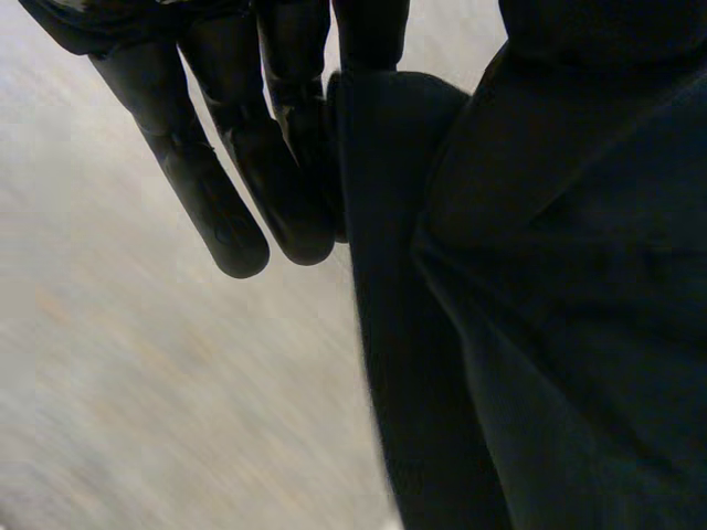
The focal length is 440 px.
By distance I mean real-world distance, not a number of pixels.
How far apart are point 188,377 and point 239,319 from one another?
0.347 ft

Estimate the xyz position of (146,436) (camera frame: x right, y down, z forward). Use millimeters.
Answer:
(-287, 232, 594)

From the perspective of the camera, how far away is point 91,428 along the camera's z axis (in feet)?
1.902

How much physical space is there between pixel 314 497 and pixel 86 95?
2.169 feet

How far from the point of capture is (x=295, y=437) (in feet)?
2.095

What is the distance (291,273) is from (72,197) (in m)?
0.316

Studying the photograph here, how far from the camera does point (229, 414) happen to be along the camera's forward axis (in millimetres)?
621

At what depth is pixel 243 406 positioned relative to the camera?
2.053 ft

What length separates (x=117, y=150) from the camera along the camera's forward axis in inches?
23.86

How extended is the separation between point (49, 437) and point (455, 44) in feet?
2.835

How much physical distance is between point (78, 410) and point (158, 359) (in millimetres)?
118

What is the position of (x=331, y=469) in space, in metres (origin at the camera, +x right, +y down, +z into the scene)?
(-0.034, 0.302, 0.647)

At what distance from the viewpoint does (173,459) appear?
1.969 feet

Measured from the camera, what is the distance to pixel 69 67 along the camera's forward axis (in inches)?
23.41

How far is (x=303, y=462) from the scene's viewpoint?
0.638 meters

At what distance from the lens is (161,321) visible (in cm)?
60.9

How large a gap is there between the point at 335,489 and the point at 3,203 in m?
0.608

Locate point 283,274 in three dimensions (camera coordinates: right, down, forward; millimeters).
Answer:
(-107, 9, 652)
